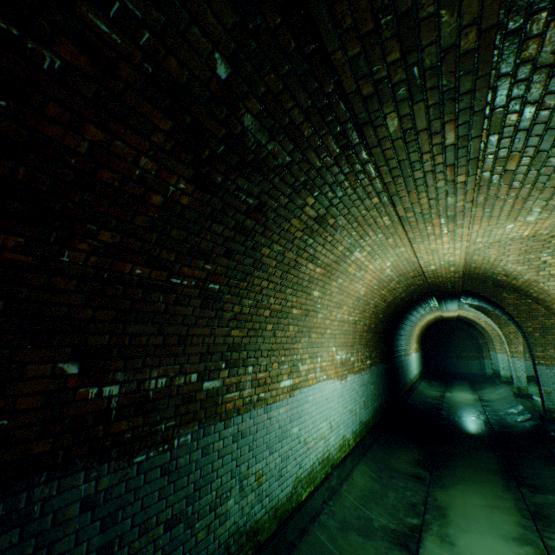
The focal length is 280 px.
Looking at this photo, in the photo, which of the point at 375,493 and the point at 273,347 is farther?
the point at 375,493

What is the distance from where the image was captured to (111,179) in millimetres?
1732

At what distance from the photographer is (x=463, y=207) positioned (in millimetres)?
3430

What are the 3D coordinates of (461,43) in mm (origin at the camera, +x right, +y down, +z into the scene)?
(1018, -1291, 1533)

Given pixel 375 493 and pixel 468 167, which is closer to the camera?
pixel 468 167

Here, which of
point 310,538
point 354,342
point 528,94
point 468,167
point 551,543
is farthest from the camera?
point 354,342

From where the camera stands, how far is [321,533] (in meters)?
4.04

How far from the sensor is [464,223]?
3.89 metres

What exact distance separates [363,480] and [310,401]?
7.90ft

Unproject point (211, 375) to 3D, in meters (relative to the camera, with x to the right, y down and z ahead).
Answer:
(-0.71, 1.04, 2.97)

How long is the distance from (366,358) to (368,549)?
466cm

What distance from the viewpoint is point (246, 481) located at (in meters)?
3.31

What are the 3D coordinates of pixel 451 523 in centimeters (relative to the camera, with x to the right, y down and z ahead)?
(306, 433, 489)

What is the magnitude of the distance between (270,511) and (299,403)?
1.43 meters

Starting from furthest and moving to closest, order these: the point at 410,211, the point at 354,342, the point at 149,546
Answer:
the point at 354,342, the point at 410,211, the point at 149,546

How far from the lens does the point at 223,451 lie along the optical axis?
120 inches

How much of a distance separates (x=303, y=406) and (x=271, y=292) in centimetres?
228

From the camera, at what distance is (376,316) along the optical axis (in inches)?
332

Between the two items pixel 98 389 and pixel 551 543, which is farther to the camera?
pixel 551 543

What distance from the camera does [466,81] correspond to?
175 centimetres

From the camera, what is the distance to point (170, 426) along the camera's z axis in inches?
99.0

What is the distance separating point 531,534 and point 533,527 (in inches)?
10.3

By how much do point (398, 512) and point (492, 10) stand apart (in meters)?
6.67
